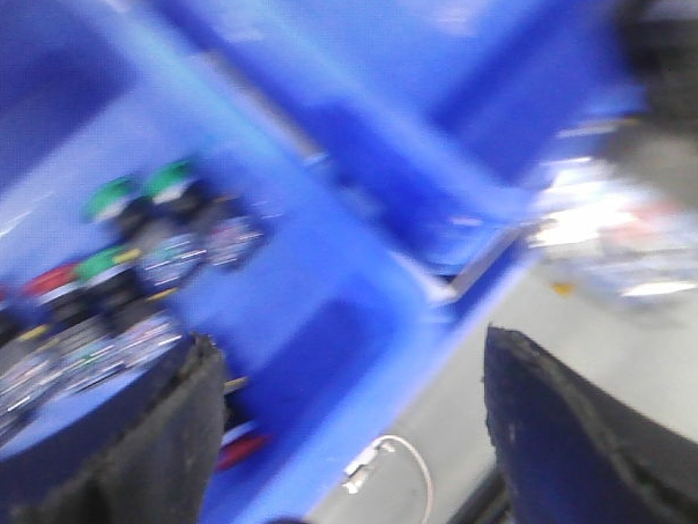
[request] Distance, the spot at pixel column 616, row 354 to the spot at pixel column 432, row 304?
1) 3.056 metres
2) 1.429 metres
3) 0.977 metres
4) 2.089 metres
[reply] 3
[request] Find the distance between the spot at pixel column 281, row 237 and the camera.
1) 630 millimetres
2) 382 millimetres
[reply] 2
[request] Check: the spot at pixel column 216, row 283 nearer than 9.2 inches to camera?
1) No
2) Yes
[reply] 1
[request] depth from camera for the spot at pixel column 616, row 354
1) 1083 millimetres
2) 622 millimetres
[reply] 1
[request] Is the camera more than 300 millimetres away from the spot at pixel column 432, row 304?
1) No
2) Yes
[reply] 1
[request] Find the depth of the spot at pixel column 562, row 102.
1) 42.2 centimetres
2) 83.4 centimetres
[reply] 1
